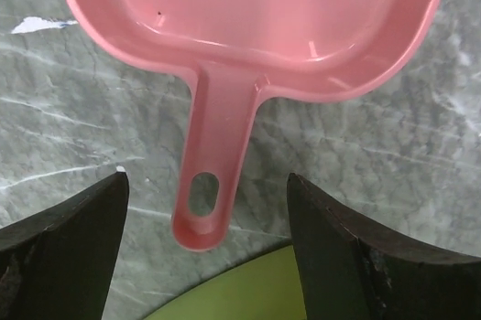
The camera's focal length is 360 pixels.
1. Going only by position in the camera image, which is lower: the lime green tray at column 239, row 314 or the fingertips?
In the camera image, the lime green tray at column 239, row 314 appears lower than the fingertips.
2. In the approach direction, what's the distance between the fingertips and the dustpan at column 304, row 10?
6.2 cm in the pointing direction.
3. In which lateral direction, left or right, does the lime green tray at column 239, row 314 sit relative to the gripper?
Right!
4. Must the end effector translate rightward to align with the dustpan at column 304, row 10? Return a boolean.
True
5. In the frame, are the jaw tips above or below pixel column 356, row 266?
The jaw tips appear above pixel column 356, row 266 in the frame.
